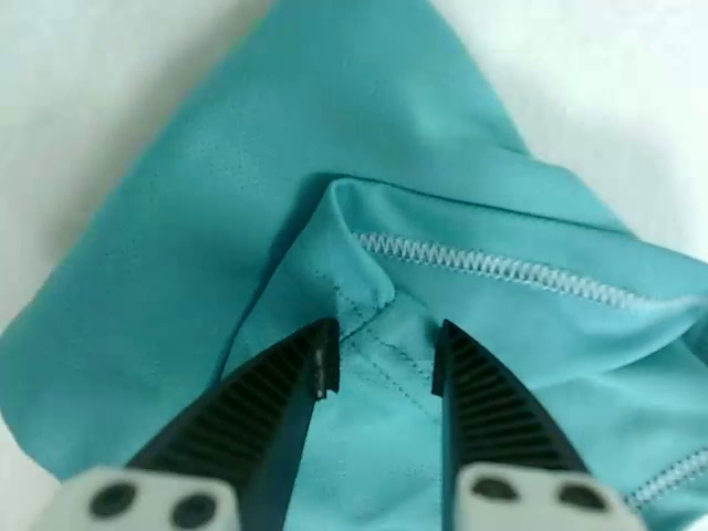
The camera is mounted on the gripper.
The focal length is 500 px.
Depth of pixel (617, 334) from the viewer? Use m. Round it.

Approx. 0.14 m.

Quick one: depth of the white-stitched hem at (486, 266)? Use m. Round it.

Approx. 0.14 m.

how far away is pixel (523, 402) from the camera in this shot
Use m. Round it.

Approx. 0.10 m.

